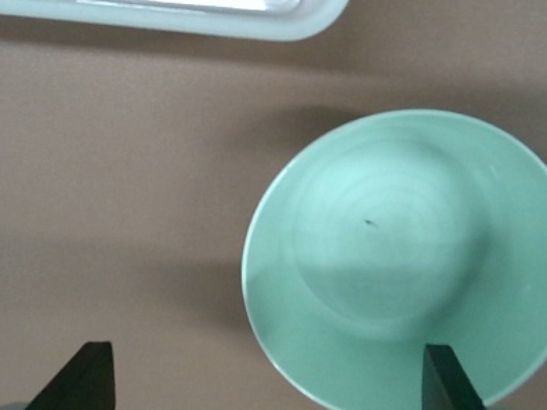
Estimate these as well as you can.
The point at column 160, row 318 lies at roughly 24.6 cm from the camera.
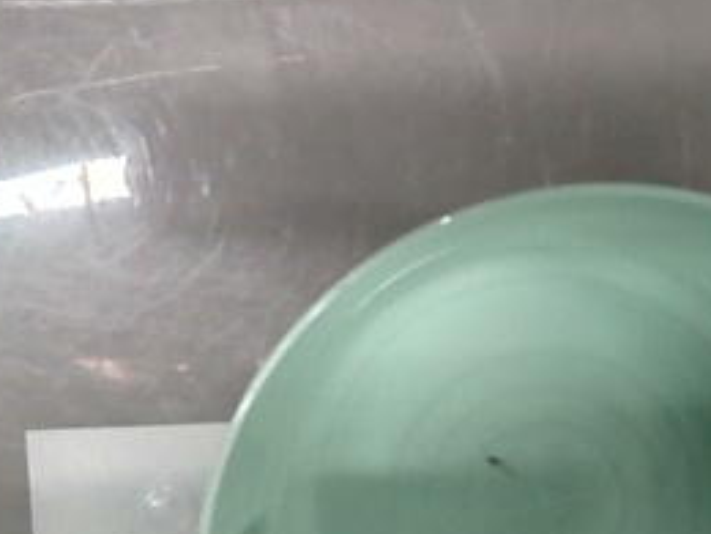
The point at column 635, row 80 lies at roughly 19.8 cm from the camera.
